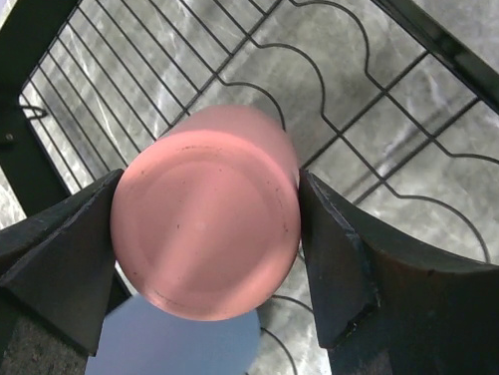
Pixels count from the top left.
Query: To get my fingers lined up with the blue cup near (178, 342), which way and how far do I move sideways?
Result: 1.8 centimeters left
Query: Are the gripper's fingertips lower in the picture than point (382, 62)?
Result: yes
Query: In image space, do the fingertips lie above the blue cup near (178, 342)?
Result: yes
